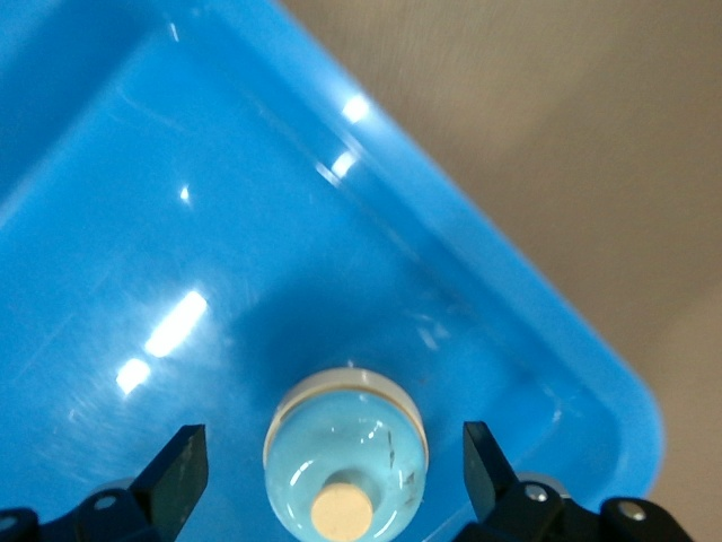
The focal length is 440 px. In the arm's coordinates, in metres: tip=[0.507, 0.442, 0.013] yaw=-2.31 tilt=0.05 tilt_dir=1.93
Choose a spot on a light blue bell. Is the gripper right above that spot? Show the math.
Light blue bell: at (346, 451)
Spot straight below the gripper: (334, 431)
Offset right in the image ≈ 0.006 m
Offset up in the image ≈ 0.003 m
Image right, in the arm's axes = (cos(yaw), sin(yaw)) = (cos(-2.31), sin(-2.31)) = (-0.674, -0.739)
Image up, in the arm's axes = (-sin(yaw), cos(yaw)) = (0.739, -0.674)
Move = offset right × image right + offset up × image up = 0.006 × (-0.674, -0.739) + 0.003 × (0.739, -0.674) = (-0.002, -0.006) m
Goal = tip + move = (0.507, 0.442) + (-0.002, -0.006) = (0.505, 0.436) m
Distance to move = √((-0.002)² + (-0.006)²) = 0.006 m
Lined up (within 0.02 m)? 0.006 < 0.02, so yes
